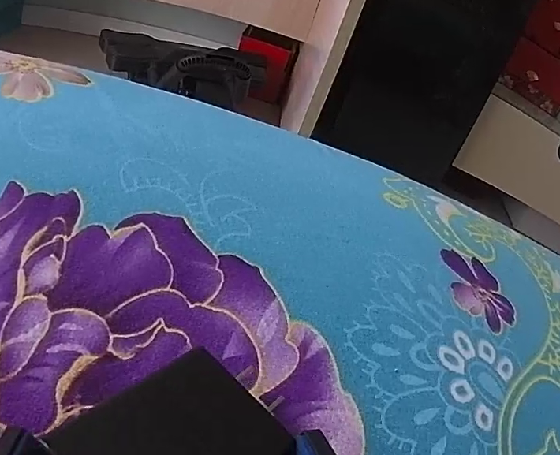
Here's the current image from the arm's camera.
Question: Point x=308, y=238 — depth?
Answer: ~20.2cm

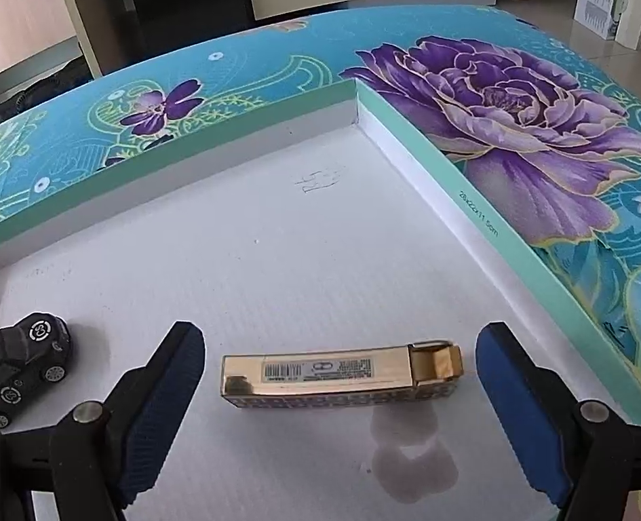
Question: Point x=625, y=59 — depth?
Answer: ~105.7cm

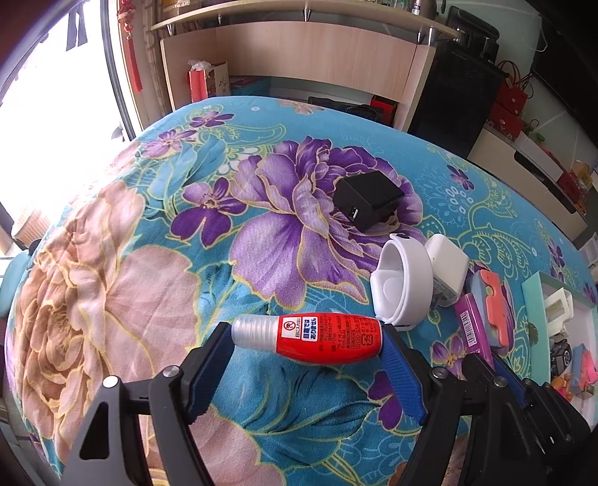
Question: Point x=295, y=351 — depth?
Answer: ~10.4cm

